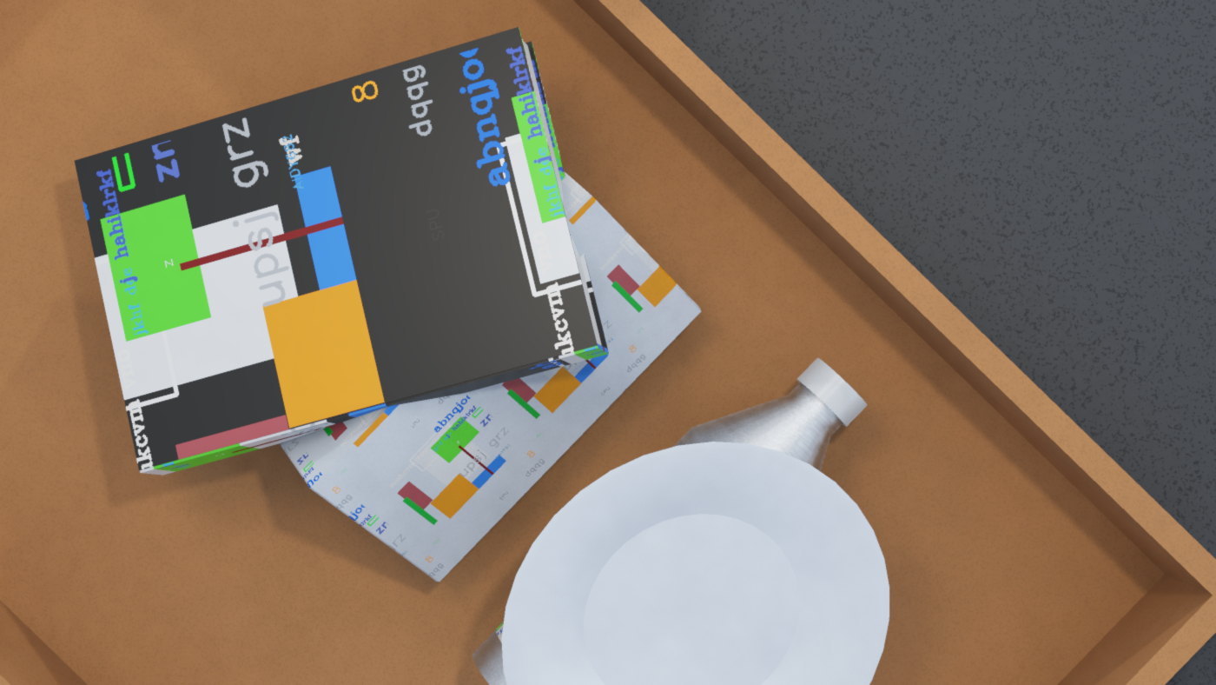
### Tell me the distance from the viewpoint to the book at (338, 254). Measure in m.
0.826

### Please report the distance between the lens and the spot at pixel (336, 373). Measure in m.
0.821

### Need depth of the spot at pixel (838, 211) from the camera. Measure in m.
0.832

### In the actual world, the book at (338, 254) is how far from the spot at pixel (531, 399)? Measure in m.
0.103

